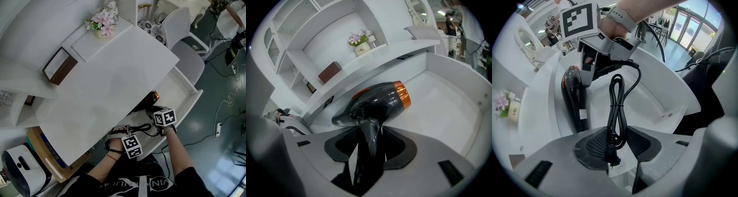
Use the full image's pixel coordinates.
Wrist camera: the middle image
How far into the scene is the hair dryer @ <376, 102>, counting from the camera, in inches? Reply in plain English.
In camera coordinates, the hair dryer @ <376, 102> has a depth of 3.6 in.
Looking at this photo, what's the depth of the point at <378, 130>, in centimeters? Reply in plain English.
The z-distance from the camera to the point at <378, 130> is 8.5 cm.
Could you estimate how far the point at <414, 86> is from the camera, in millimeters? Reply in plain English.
The camera sees the point at <414, 86> at a depth of 168 mm.
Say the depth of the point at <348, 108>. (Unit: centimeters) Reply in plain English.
In this image, the depth of the point at <348, 108> is roughly 11.5 cm.
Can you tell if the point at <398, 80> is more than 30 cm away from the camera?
no
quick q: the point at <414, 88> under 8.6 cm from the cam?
no
